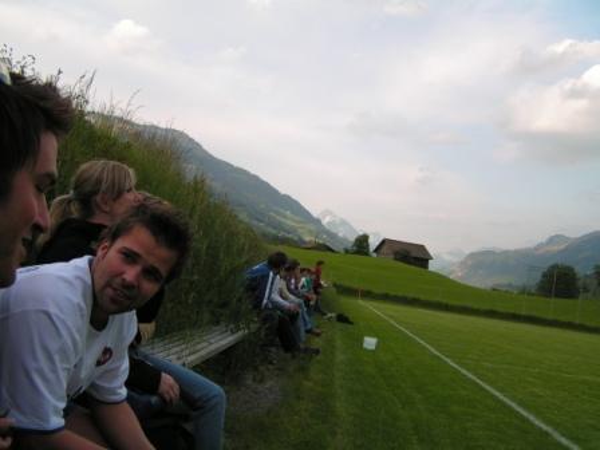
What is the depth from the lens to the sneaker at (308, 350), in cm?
825.0
